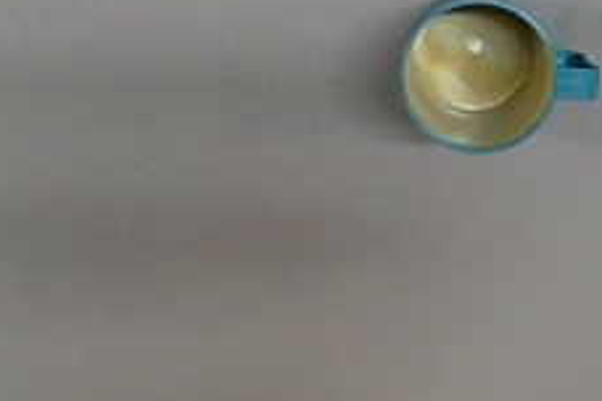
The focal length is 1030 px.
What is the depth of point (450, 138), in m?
0.588
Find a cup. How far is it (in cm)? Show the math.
Position in the image: (481, 69)
Opposite edges: (440, 143), (536, 21)
Size in pixels = √((536 − 440)² + (143 − 21)²) = 155 px
Physical size ≈ 9.0 cm
Distance from the camera = focal length × physical size / size in pixels = 1030 × 9.0 / 155 = 59.8 cm
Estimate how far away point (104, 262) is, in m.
0.656
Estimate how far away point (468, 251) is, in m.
0.647
